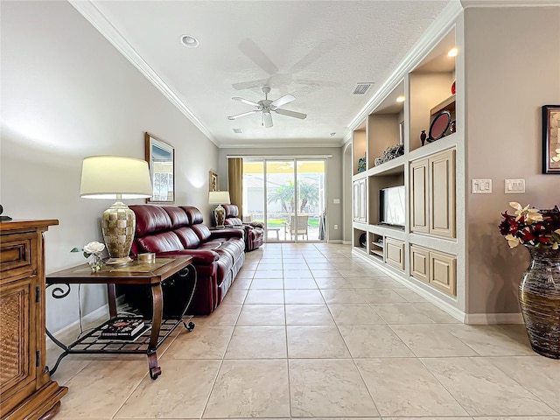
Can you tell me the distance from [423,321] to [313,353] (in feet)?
3.91

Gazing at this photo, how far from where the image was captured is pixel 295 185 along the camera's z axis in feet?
25.8

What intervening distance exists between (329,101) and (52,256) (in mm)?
4308

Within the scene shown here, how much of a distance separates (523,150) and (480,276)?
117 cm

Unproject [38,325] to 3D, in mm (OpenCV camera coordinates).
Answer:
(-1216, 583, 1340)

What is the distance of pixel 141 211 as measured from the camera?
9.35 feet

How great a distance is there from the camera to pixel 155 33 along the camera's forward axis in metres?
2.73

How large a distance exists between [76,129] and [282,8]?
2.10 meters

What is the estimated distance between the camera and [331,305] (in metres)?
2.82

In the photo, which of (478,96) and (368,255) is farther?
(368,255)

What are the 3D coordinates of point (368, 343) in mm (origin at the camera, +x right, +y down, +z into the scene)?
(680, 1022, 2041)

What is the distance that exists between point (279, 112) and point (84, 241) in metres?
3.17

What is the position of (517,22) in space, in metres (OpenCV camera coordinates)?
(2.09, -1.65, 2.34)

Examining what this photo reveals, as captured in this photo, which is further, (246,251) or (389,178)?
(246,251)

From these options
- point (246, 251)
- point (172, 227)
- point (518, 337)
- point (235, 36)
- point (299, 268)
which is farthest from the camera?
point (246, 251)

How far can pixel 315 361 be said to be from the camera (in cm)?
180

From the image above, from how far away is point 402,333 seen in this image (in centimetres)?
220

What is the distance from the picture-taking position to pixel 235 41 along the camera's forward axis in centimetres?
287

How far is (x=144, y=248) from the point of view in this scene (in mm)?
2648

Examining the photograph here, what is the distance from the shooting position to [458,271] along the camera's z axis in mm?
2490

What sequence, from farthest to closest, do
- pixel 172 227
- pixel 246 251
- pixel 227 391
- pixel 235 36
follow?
pixel 246 251
pixel 172 227
pixel 235 36
pixel 227 391

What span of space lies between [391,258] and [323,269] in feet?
3.61

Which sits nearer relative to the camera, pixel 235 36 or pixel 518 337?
pixel 518 337
